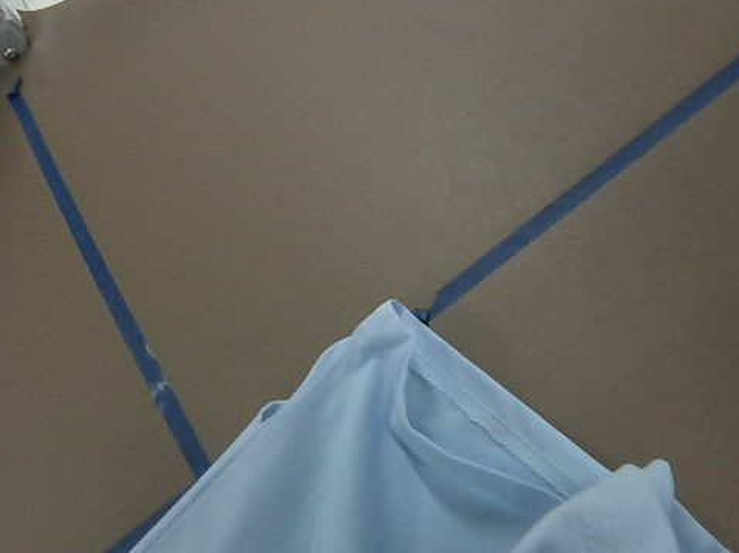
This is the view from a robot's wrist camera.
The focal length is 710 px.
How far off is the spot at pixel (674, 247) from whoever took this picture in mm?
307mm
In the actual world, the spot at pixel (674, 247) is how far from the spot at pixel (486, 108) in mm?
127mm
Tell me the distance from the camera to the spot at pixel (122, 515). Measure in mm.
341mm
which of the spot at pixel (549, 243) and the spot at pixel (64, 132) does the camera see from farther away
the spot at pixel (64, 132)
Pick the farther one: the spot at pixel (486, 108) or the spot at pixel (535, 297).
the spot at pixel (486, 108)
Work out how far the spot at pixel (263, 170) is from the camera's viewpoint. Measure in mm.
413mm
